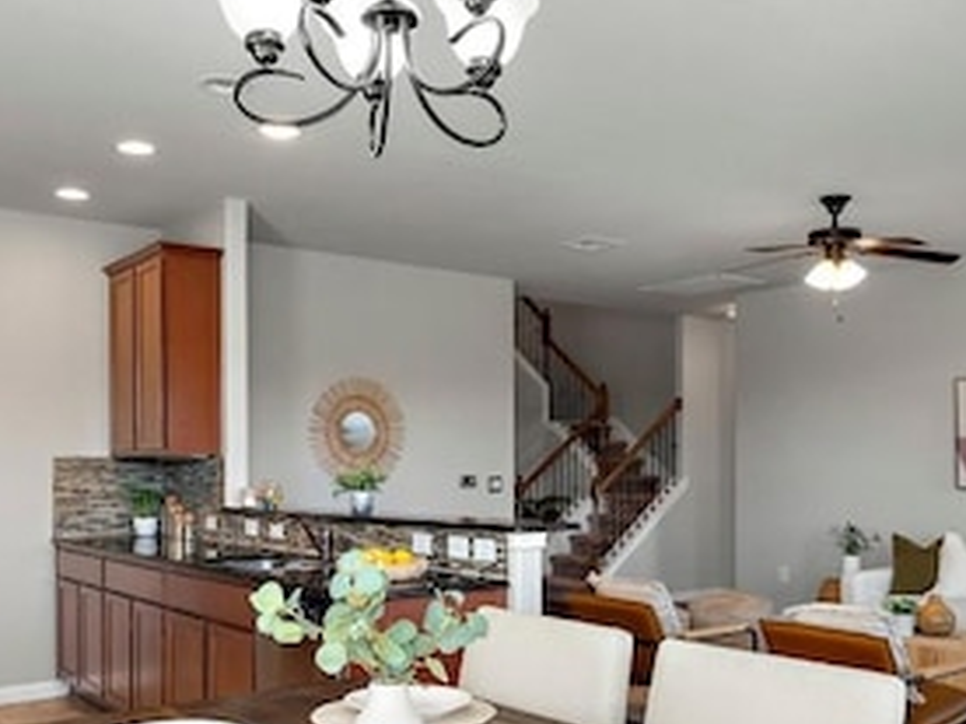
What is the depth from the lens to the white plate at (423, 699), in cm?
228.3
